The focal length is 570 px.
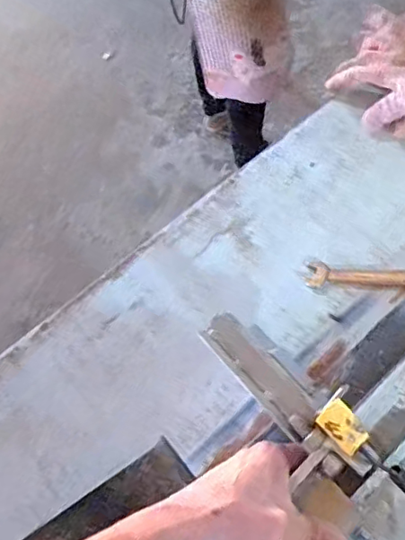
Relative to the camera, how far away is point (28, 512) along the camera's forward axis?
0.55 m

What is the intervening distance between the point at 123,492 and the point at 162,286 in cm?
20.2

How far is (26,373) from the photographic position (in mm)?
589

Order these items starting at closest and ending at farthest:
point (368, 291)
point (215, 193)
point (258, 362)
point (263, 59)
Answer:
point (258, 362)
point (368, 291)
point (215, 193)
point (263, 59)

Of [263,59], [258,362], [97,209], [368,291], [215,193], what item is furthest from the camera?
[97,209]

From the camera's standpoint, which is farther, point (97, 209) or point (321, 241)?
point (97, 209)

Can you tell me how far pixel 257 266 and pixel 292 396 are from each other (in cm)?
17.4

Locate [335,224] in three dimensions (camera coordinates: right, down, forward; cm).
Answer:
(14.3, -4.9, 59.3)

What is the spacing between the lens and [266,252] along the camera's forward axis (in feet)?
1.95

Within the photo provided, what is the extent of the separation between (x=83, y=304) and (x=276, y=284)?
197 mm

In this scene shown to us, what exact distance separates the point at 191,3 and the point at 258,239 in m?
0.64

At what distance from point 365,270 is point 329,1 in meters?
1.60

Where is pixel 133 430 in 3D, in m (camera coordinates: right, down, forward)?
(-0.061, 0.146, 0.552)

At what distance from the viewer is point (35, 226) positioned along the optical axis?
1.64m

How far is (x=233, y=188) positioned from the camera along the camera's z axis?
634 mm

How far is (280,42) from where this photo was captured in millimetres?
1190

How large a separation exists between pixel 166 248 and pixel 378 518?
0.33 meters

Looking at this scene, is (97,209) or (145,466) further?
(97,209)

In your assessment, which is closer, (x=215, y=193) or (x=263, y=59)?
(x=215, y=193)

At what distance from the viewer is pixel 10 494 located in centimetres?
55.8

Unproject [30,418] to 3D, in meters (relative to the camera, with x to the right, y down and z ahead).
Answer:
(-0.158, 0.138, 0.578)

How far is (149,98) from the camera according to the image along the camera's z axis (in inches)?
70.17

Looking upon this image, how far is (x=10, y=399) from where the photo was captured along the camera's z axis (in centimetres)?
58.4
